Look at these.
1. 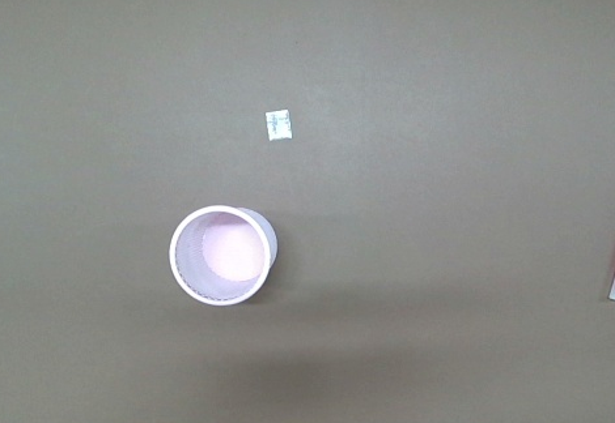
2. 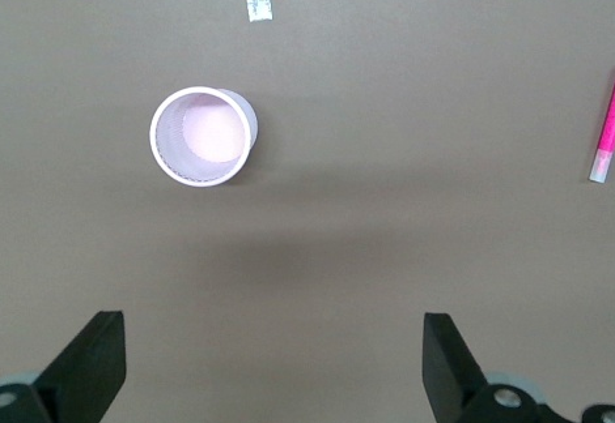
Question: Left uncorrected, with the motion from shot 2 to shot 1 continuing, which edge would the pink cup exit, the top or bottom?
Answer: bottom

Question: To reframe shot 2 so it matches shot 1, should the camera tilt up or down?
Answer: up

